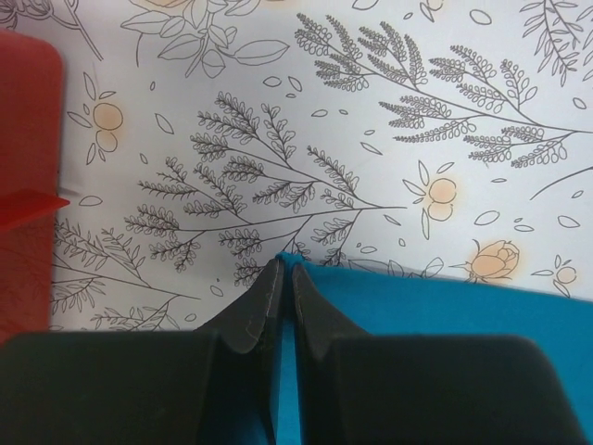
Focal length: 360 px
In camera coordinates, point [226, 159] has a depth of 14.8 centimetres.
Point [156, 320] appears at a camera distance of 17.8 centimetres.
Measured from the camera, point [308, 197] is 15.0 centimetres away.
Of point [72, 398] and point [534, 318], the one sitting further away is point [534, 318].
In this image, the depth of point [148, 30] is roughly 13.6 centimetres.
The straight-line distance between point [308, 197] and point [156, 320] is 9.7 centimetres.
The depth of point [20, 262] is 16.5 centimetres.
